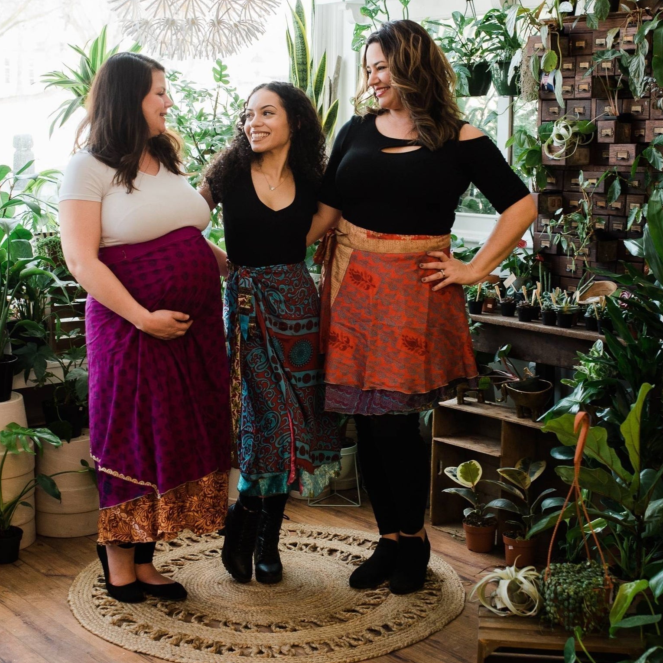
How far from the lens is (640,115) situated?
3161mm

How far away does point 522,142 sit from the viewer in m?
3.42

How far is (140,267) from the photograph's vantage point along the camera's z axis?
2.77 m

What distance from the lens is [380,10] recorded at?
414 centimetres

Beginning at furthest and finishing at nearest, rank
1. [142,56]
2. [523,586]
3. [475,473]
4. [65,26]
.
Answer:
[65,26] > [475,473] > [142,56] > [523,586]

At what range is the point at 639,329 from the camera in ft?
9.58

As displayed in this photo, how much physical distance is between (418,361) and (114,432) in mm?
886

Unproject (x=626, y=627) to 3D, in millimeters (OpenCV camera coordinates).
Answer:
(633, 634, 2165)

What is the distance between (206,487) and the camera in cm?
296

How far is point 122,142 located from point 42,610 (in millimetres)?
1407

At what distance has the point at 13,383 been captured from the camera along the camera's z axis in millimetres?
3684

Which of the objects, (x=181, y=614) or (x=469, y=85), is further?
(x=469, y=85)

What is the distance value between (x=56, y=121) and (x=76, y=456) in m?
1.43

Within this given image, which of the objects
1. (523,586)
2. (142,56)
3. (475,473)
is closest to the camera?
(523,586)

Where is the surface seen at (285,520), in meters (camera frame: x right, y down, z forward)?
(-0.17, 0.70, 3.73)

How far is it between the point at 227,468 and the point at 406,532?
23.0 inches

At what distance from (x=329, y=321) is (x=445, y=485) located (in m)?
1.04

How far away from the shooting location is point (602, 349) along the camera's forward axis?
2981 millimetres

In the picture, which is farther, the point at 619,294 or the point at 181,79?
the point at 181,79

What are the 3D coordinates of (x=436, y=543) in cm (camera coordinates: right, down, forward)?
(37, 75, 356)

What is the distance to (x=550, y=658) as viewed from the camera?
2.25m

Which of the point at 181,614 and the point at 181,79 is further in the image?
the point at 181,79

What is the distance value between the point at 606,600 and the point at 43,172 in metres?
2.57
